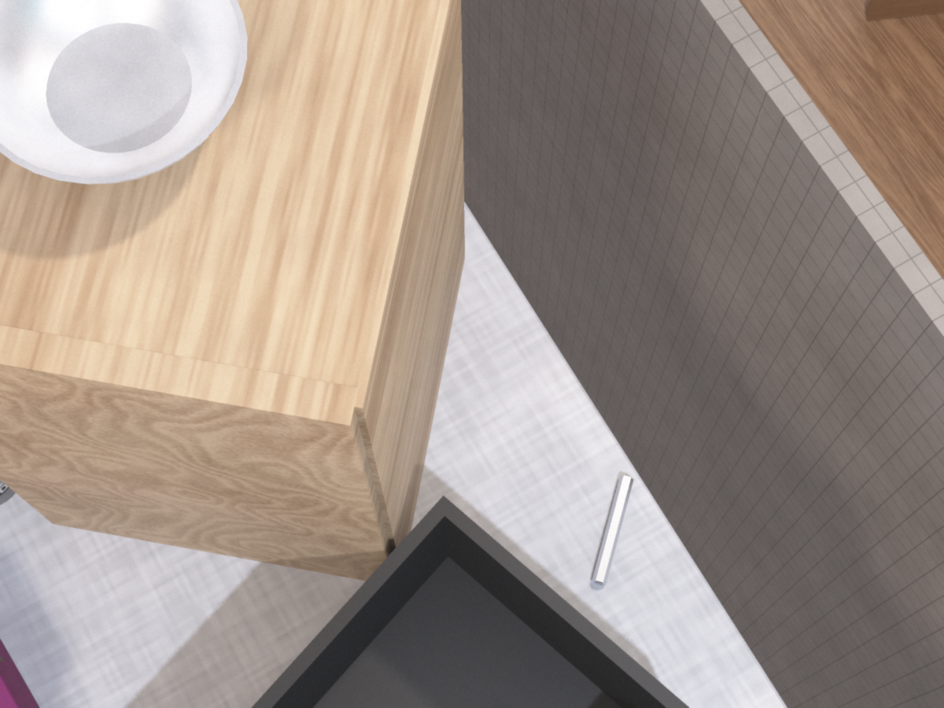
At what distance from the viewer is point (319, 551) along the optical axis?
91.8 cm

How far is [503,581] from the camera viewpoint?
909 millimetres

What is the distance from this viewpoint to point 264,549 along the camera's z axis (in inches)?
37.27

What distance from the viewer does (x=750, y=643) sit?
1667 millimetres

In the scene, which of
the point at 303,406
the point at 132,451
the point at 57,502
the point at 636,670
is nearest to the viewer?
the point at 303,406

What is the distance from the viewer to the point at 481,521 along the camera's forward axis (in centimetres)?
100.0

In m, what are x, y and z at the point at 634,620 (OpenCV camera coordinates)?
(0.102, 0.168, 0.979)

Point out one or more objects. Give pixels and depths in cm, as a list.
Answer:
- bowl (115, 83): 68.4 cm

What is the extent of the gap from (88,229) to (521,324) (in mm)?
427

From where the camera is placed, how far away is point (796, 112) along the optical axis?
36.46 inches

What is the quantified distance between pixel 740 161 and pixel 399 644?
0.382 m

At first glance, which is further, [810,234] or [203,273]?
[810,234]

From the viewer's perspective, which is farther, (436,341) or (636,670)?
(436,341)

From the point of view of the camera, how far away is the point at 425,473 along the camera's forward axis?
101.0 cm

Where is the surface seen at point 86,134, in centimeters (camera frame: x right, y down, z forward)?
(-16.7, -9.5, 67.6)

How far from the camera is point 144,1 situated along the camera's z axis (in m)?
0.690

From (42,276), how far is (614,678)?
41.4cm

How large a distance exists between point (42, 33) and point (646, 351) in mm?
863
